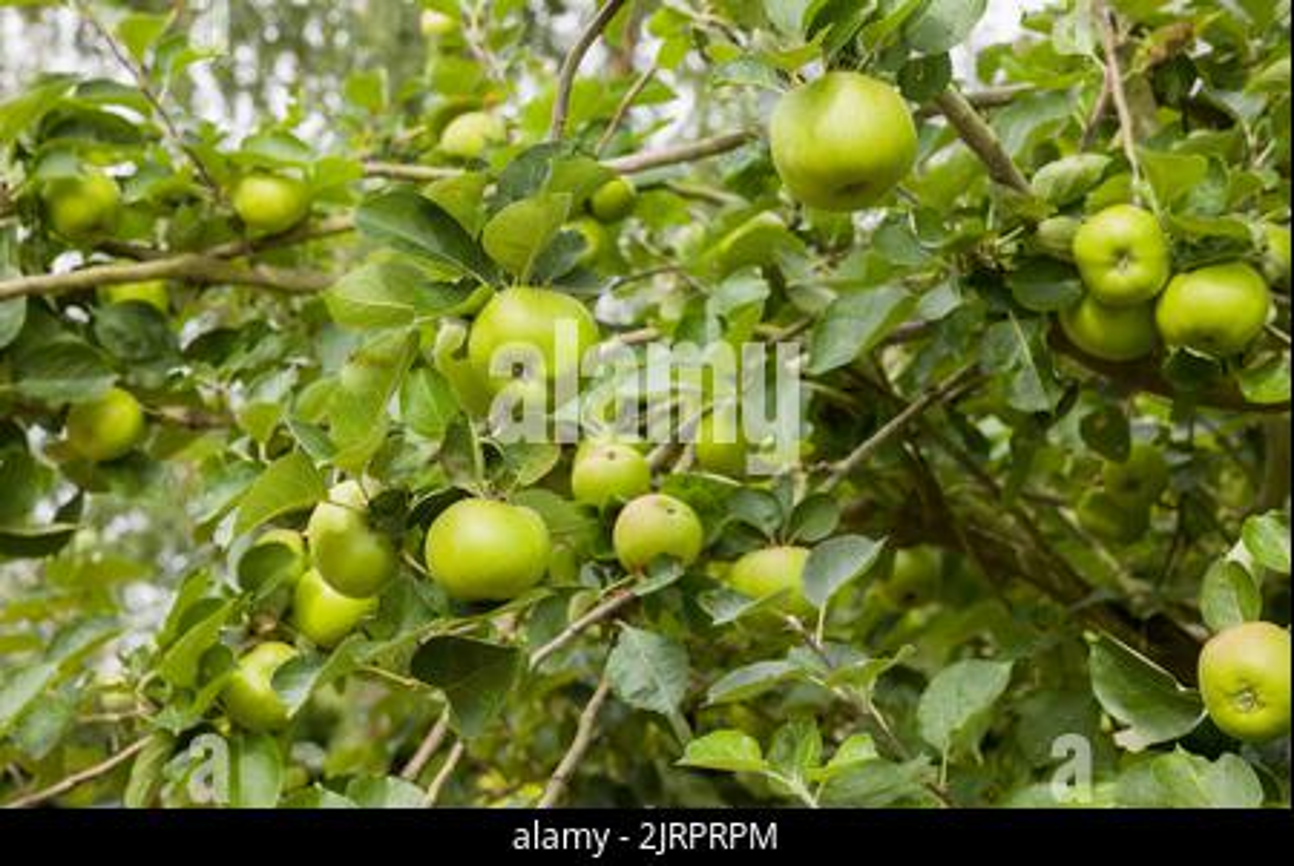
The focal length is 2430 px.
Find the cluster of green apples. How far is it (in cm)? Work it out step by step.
Location: (1157, 294)
Endpoints: (1079, 271), (1263, 323)
Apparent size = √((1263 - 1079)² + (323 - 271)²) = 191 px
True size ≈ 11.2 cm
Distance = focal length · true size / apparent size = 2430 · 11.2 / 191 = 142.5 cm
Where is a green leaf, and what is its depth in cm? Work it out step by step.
Location: (1189, 784)
Endpoints: (1120, 784), (1260, 784)
Apparent size = 1260 - 1120 = 140 px
True size ≈ 7.3 cm
Distance = focal length · true size / apparent size = 2430 · 7.3 / 140 = 126.7 cm
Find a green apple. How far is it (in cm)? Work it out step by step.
Location: (843, 142)
Endpoints: (774, 151), (915, 130)
Apparent size = √((915 - 774)² + (151 - 130)²) = 143 px
True size ≈ 7.4 cm
Distance = focal length · true size / apparent size = 2430 · 7.4 / 143 = 125.7 cm
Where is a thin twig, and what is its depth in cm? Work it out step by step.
Location: (901, 424)
Endpoints: (823, 484), (973, 369)
Apparent size = √((973 - 823)² + (484 - 369)²) = 189 px
True size ≈ 13.1 cm
Distance = focal length · true size / apparent size = 2430 · 13.1 / 189 = 168.4 cm
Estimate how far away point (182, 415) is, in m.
1.80
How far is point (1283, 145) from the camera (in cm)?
166.4
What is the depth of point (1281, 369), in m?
1.52
